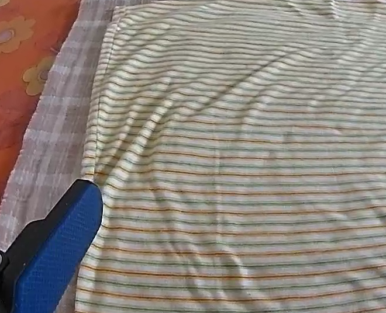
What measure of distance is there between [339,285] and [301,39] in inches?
11.77

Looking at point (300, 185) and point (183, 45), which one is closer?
point (300, 185)

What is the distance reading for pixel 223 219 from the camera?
289 millimetres

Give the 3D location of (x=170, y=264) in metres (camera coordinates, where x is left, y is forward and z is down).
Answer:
(0.019, 0.270, 0.084)

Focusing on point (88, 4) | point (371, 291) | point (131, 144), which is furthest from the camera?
point (88, 4)

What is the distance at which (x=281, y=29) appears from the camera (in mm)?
427

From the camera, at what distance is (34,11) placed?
1.682ft

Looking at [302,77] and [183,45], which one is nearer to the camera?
[302,77]

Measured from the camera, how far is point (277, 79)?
37.5 centimetres

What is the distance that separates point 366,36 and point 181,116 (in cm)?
27.4

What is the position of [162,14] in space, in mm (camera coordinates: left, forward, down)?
(44, 448, -184)

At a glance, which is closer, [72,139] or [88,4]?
[72,139]

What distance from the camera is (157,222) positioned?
29.0 cm

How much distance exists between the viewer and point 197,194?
0.303m

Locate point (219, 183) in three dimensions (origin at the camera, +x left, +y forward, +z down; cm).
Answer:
(-2.2, 30.8, 2.3)

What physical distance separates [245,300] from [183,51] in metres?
0.279

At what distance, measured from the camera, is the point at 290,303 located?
0.247m

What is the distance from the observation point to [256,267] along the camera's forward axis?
10.42 inches

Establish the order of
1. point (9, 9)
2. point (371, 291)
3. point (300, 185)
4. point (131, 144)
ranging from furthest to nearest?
1. point (9, 9)
2. point (131, 144)
3. point (300, 185)
4. point (371, 291)

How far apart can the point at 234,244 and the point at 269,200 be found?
0.160ft

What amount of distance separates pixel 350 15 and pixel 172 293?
1.408 feet

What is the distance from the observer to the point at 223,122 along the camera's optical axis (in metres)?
0.345

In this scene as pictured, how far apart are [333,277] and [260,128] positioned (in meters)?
0.155
